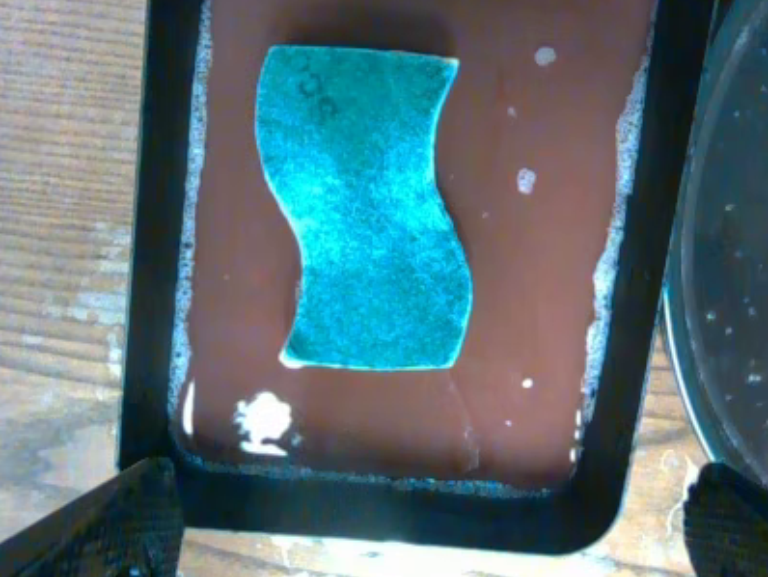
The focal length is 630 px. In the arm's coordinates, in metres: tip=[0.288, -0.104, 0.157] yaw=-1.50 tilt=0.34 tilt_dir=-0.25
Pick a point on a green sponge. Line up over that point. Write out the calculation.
Green sponge: at (350, 101)
Going straight down, the gripper lands at: (392, 313)
Offset right in the image ≈ -0.015 m
Offset up in the image ≈ 0.076 m
Image right, in the arm's axes = (cos(yaw), sin(yaw)) = (cos(-1.50), sin(-1.50)) = (0.071, -0.997)
Image up, in the arm's axes = (-sin(yaw), cos(yaw)) = (0.997, 0.071)
Move = offset right * image right + offset up * image up = -0.015 * (0.071, -0.997) + 0.076 * (0.997, 0.071) = (0.075, 0.020) m
New position = tip + move = (0.288, -0.104) + (0.075, 0.020) = (0.363, -0.084) m
Distance to move = sqrt(0.075^2 + 0.020^2) = 0.078 m
Lined up before the move (within 0.02 m)? 0.078 >= 0.02, so no
